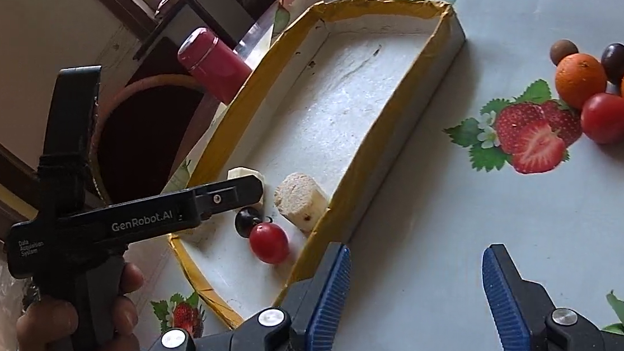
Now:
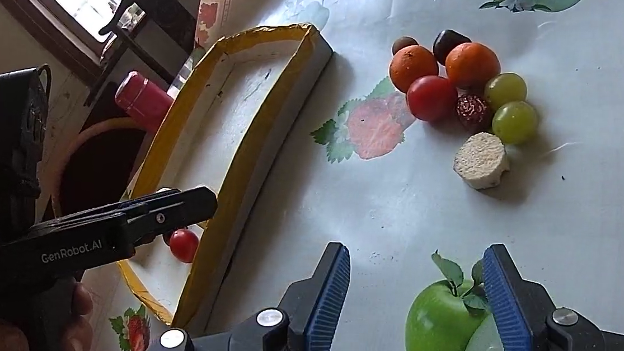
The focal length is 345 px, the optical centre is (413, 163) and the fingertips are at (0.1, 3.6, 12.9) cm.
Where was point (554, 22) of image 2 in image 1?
out of view
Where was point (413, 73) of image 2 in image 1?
[589, 87]
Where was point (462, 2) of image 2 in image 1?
[620, 13]
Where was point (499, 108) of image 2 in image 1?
out of view
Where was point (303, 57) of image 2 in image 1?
[440, 41]
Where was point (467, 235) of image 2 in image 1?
out of view
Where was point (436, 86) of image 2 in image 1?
[614, 107]
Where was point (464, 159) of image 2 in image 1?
out of view
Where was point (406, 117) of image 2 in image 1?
[568, 132]
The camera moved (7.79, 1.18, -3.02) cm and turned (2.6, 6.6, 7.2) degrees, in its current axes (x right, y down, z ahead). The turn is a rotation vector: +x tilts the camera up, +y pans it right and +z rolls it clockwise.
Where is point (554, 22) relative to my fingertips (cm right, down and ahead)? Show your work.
Same point in image 1: out of view, so can't triangulate
Estimated depth ≈ 23.0 cm
Right of the camera ≈ 10.7 cm
Down from the camera ≈ -10.7 cm
From the fingertips = (right, down, depth) - fingertips = (10.7, -10.7, 23.0) - (0.1, 3.6, 12.9) = (10.6, -14.3, 10.1) cm
Between the fingers? no
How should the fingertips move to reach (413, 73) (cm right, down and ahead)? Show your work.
Same point in image 1: (589, 87)
Lens distortion: too large to triangulate
Estimated depth ≈ 23.1 cm
Right of the camera ≈ 0.0 cm
Down from the camera ≈ -6.2 cm
From the fingertips = (right, down, depth) - fingertips = (0.0, -6.2, 23.1) - (0.1, 3.6, 12.9) = (-0.1, -9.8, 10.2) cm
Between the fingers? no
